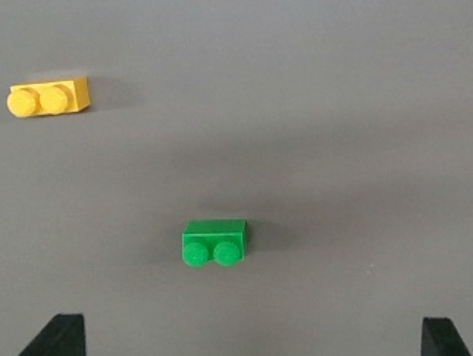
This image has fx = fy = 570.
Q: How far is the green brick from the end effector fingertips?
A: approx. 42.1cm
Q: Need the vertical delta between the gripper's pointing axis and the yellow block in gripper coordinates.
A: up 4.6cm
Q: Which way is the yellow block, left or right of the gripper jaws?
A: left
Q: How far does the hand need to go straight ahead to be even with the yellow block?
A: approx. 37.7cm
